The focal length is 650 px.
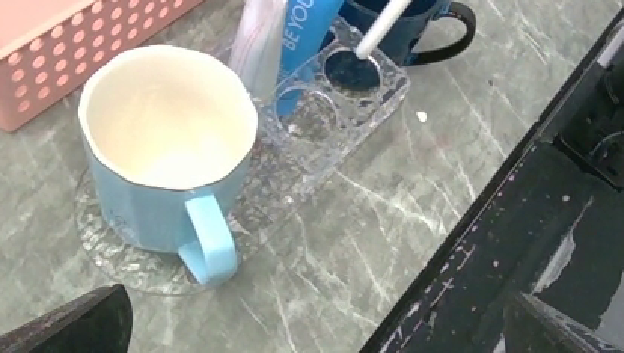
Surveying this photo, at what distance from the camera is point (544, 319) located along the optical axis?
0.118 metres

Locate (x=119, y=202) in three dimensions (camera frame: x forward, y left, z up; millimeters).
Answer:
(326, 95, -14)

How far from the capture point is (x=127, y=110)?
0.342 metres

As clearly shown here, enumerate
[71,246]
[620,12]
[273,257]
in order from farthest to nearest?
[620,12] → [273,257] → [71,246]

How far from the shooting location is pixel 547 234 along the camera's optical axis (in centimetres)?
48.1

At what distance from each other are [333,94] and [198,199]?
207 mm

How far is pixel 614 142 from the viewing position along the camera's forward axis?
53.3 centimetres

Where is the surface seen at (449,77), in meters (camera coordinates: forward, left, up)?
(0.538, -0.114, 0.080)

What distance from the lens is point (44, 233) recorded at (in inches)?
15.54

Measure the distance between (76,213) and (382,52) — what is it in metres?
0.220

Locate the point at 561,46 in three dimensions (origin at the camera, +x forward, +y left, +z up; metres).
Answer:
(0.592, -0.228, 0.118)

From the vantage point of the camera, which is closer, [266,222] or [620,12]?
[266,222]

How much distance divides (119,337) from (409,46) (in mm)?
361

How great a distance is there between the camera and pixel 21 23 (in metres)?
0.462

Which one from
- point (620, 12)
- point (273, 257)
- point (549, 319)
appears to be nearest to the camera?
point (549, 319)

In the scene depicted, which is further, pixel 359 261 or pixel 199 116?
pixel 359 261

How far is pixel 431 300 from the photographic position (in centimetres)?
43.2

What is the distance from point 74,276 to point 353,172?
199 millimetres

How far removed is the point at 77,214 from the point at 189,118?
4.15 inches

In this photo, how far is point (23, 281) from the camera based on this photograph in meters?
0.378

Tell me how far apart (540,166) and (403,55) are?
0.147 m

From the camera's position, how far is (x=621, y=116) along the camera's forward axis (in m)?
0.542

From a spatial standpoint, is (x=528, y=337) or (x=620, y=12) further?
(x=620, y=12)
